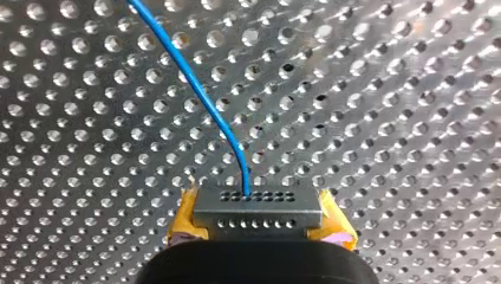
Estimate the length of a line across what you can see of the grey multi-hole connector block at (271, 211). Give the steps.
Real span ~ 4.0 cm
Edge pixels: (194, 211), (320, 211)
Span in pixels = 320 - 194 = 126 px
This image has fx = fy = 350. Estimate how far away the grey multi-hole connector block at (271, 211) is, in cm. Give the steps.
Distance from the camera = focal length * real span / span in pixels = 350 * 4.0 / 126 = 11.1 cm
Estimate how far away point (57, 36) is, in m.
0.21
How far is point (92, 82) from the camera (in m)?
0.22
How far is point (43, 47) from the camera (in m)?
0.21
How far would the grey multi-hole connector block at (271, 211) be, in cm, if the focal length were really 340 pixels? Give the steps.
Distance from the camera = focal length * real span / span in pixels = 340 * 4.0 / 126 = 10.8 cm
